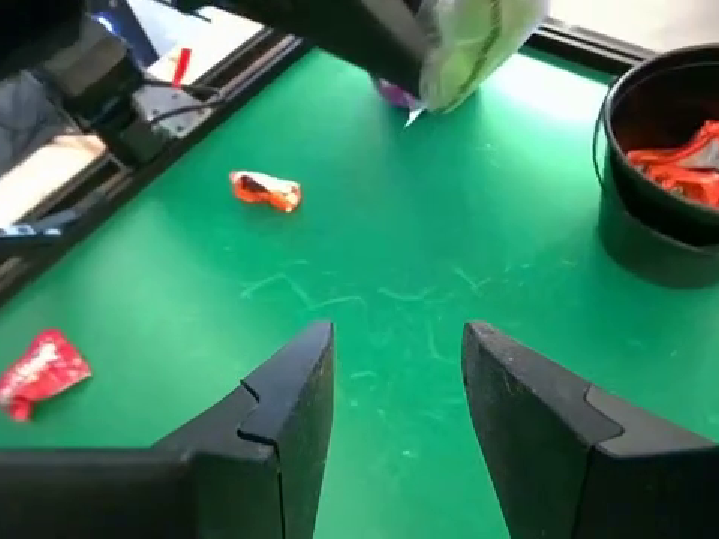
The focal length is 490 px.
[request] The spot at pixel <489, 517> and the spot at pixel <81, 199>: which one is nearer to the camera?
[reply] spot at pixel <489, 517>
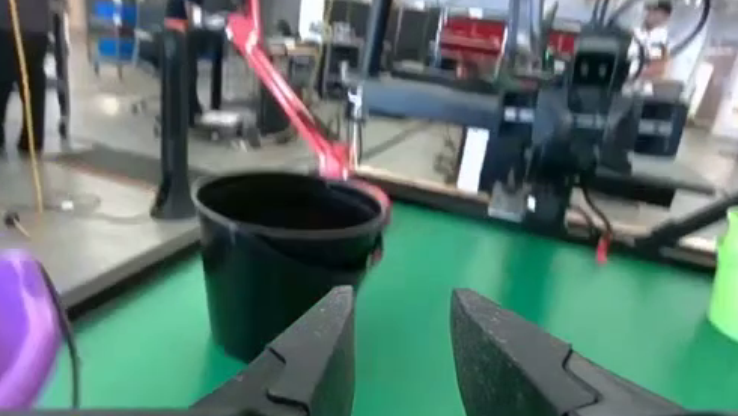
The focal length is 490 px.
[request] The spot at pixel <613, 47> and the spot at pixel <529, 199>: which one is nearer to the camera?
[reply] spot at pixel <613, 47>
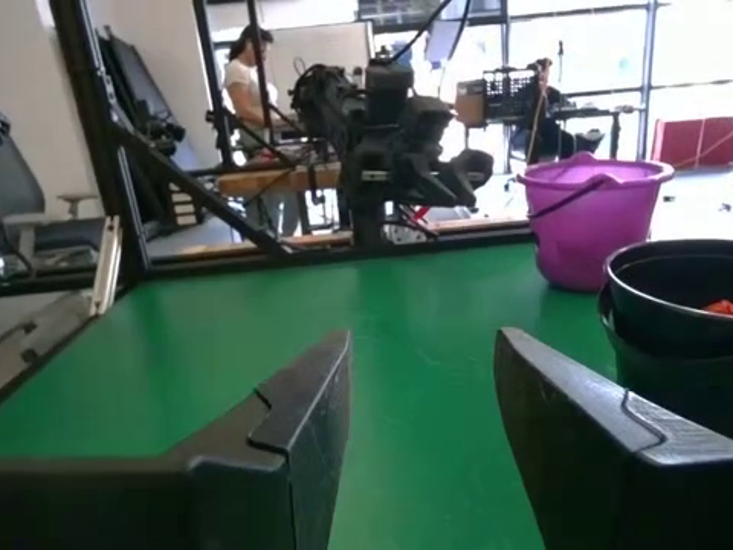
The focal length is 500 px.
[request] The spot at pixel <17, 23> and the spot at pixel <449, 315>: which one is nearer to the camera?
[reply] spot at pixel <449, 315>
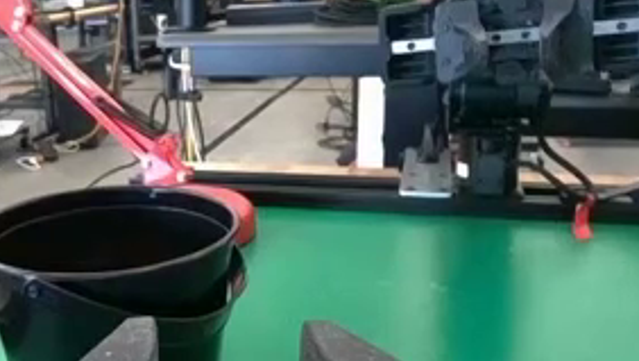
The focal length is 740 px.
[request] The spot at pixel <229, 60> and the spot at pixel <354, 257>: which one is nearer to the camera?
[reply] spot at pixel <354, 257>
